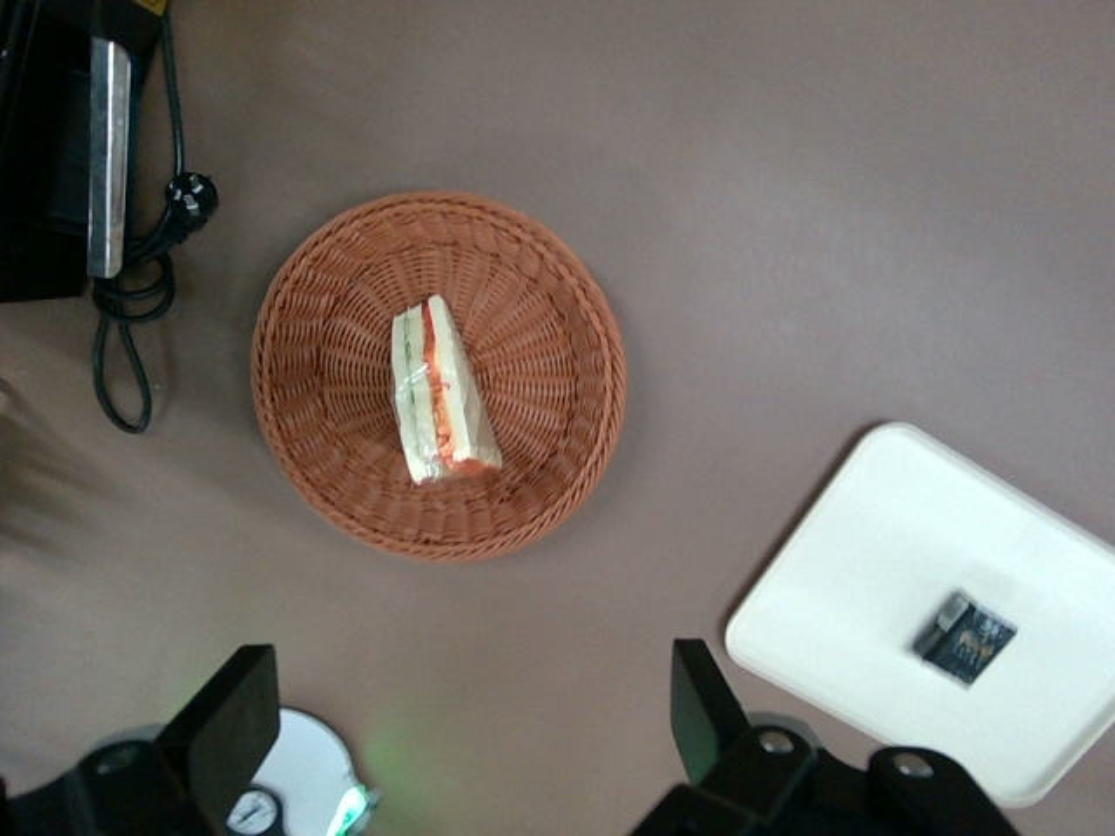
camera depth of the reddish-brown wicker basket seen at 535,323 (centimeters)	55.1
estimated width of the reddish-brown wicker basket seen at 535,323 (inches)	11.4
